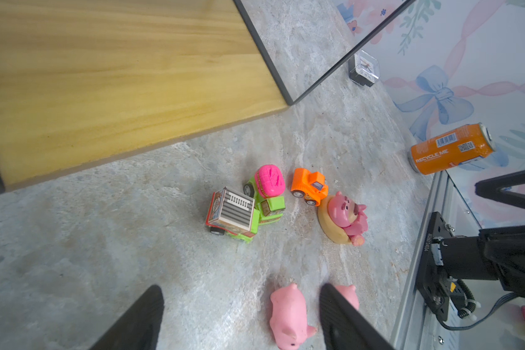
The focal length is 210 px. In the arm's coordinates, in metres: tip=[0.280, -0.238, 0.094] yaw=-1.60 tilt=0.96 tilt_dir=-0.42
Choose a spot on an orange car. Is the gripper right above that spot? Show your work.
Orange car: pixel (309, 187)
Spot straight below the gripper: (187, 284)
Error right in the image ≈ 0.126 m
Error up in the image ≈ 0.089 m
Image right, in the arm's axes = (cos(yaw), sin(yaw)) = (cos(-1.60), sin(-1.60)) = (-0.029, -1.000)
Image up, in the arm's axes = (-sin(yaw), cos(yaw)) = (1.000, -0.029)
Move = error right × image right + error up × image up = 0.126 × (-0.029, -1.000) + 0.089 × (1.000, -0.029) = (0.085, -0.129) m
Target = tip + move = (0.280, -0.238) + (0.085, -0.129) = (0.365, -0.367) m
Distance to move = √(0.085² + (-0.129)²) = 0.154 m
Lined up (within 0.02 m)? 0.154 ≥ 0.02, so no
